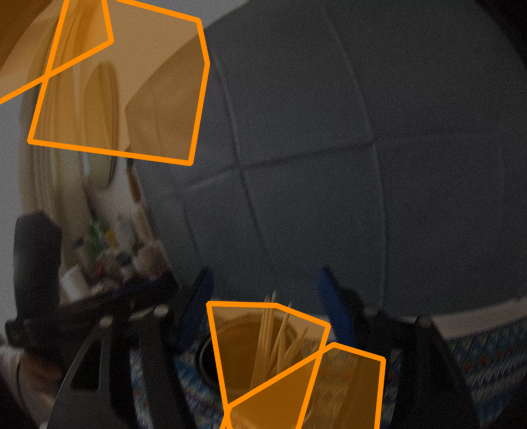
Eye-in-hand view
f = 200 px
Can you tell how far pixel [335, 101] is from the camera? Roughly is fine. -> It's about 21 cm away.
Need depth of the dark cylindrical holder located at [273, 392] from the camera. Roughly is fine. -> 12 cm or so.
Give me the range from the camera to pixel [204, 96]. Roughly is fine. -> Roughly 30 cm.
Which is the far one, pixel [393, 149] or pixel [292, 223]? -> That's pixel [292, 223].
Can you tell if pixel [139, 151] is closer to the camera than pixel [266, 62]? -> no
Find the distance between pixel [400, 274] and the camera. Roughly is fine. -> About 25 cm.
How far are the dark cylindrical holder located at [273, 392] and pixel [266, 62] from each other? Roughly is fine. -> ~39 cm
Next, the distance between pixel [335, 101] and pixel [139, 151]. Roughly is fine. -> The distance is about 50 cm.
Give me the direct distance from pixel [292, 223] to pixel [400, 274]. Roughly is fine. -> Around 19 cm.
